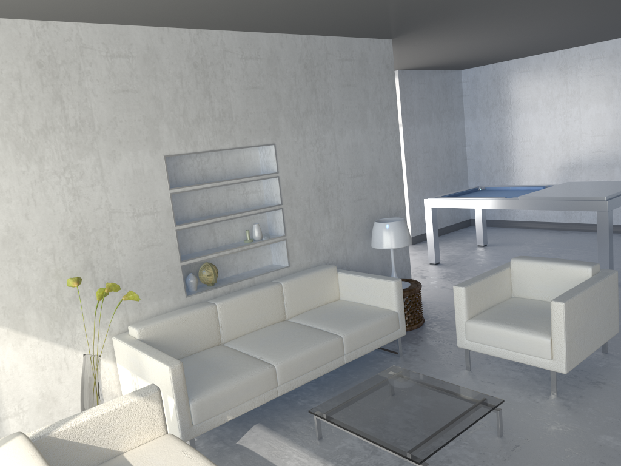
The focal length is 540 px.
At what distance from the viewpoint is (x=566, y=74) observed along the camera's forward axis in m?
7.32

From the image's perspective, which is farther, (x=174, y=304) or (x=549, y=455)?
(x=174, y=304)

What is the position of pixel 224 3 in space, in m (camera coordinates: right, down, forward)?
(-0.50, -1.34, 3.14)

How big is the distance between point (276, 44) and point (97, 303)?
2.34 m

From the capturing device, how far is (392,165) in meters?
5.09

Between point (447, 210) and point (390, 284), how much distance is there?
4.83 m

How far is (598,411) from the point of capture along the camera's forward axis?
9.88ft

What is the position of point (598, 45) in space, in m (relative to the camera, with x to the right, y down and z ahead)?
(3.72, -2.42, 6.94)

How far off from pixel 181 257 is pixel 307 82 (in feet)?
5.69

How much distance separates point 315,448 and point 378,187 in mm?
2646

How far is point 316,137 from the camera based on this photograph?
4.45m

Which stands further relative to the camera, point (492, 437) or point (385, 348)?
point (385, 348)

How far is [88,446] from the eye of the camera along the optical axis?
7.68ft

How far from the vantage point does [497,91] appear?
8106mm

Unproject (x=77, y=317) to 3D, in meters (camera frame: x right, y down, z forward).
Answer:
(-1.42, 0.51, 3.28)

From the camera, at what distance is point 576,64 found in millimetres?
7193

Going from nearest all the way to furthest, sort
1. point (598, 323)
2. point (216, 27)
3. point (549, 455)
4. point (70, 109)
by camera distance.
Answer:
point (549, 455) → point (70, 109) → point (598, 323) → point (216, 27)

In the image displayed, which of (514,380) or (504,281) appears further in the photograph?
(504,281)

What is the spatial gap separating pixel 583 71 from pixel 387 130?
12.4 feet

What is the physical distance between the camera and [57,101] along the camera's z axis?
314 cm

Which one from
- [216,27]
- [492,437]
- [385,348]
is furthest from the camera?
[385,348]

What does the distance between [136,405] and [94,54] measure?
2091 mm

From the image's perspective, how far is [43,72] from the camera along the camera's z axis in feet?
10.1
